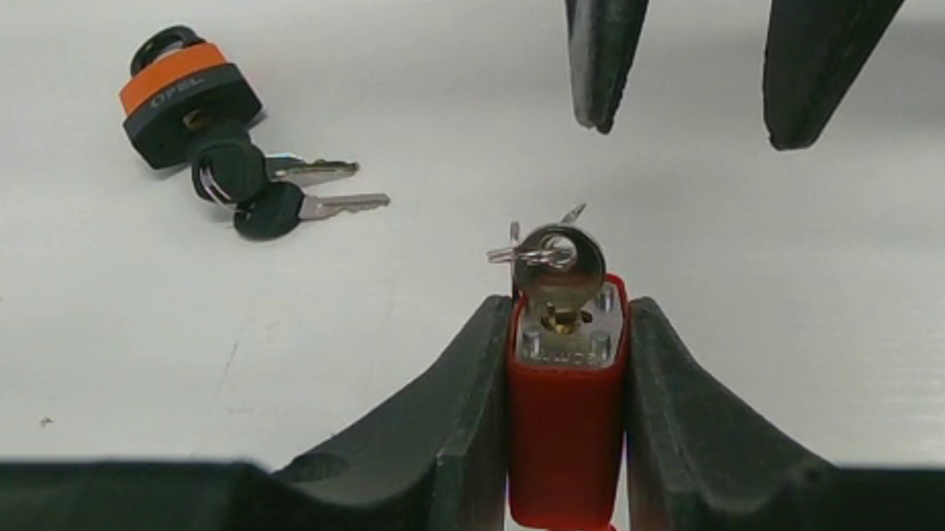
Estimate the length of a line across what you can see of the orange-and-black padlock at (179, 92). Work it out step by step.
True size ≈ 4.4 cm
Endpoints: (122, 128), (228, 62)
Size in the image = √((228 − 122)² + (128 − 62)²) = 125 px
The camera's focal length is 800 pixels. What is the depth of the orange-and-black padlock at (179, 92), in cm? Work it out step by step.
Depth = focal length × true size / size in the image = 800 × 4.4 / 125 = 28.2 cm
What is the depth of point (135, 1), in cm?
37.8
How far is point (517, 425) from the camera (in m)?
0.119
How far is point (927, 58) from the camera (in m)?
0.266
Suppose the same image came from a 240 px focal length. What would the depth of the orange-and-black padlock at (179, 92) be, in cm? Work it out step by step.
Depth = focal length × true size / size in the image = 240 × 4.4 / 125 = 8.4 cm
